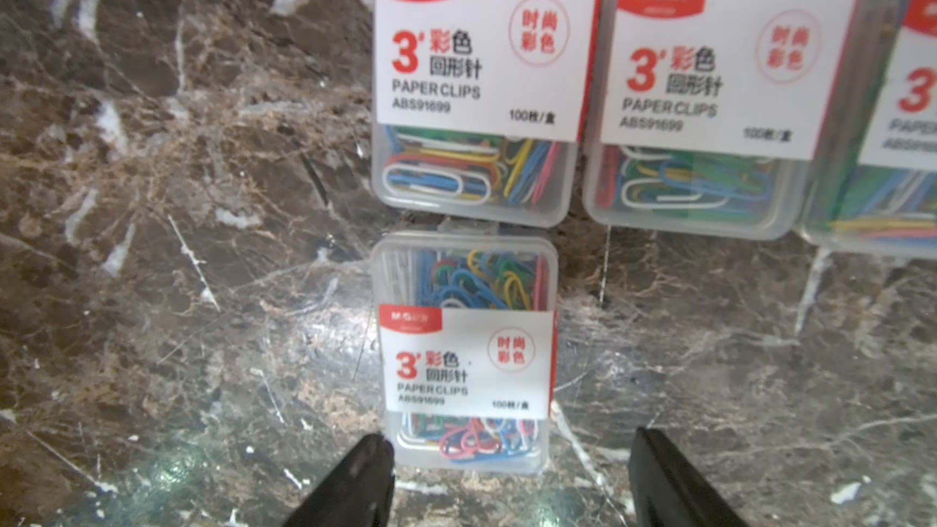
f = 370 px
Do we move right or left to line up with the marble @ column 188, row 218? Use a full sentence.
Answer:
From the hand's current position, the marble @ column 188, row 218 is to the left.
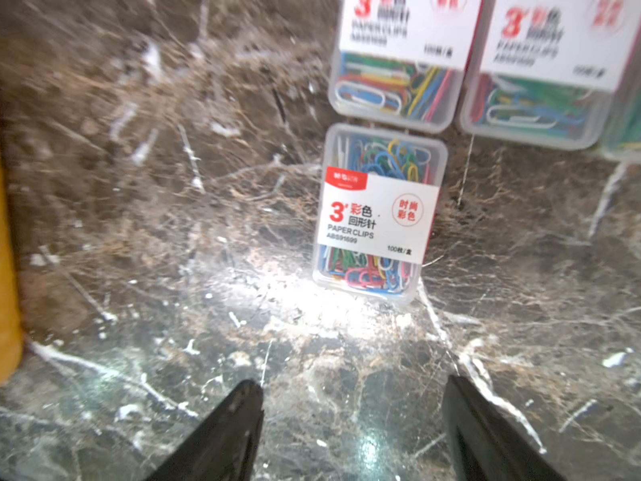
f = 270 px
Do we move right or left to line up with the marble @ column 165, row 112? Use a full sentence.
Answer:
From the hand's current position, the marble @ column 165, row 112 is to the left.
